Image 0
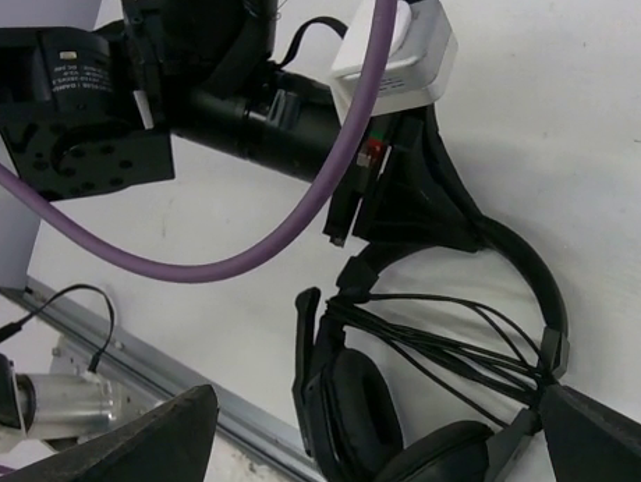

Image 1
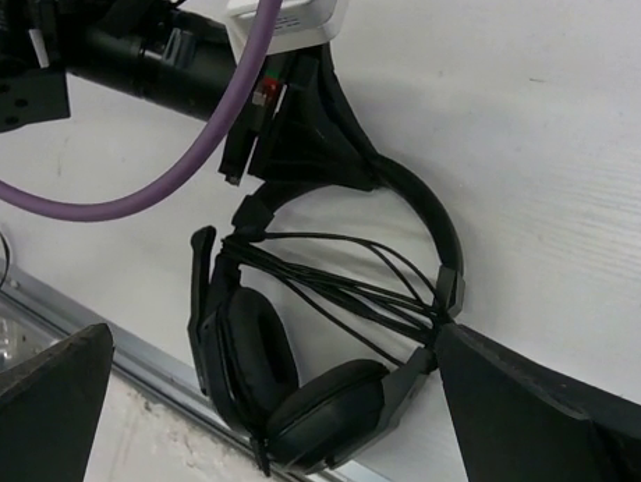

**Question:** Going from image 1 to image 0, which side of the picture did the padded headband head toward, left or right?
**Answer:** Right.

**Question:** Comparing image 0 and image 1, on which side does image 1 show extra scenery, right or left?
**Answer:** Right.

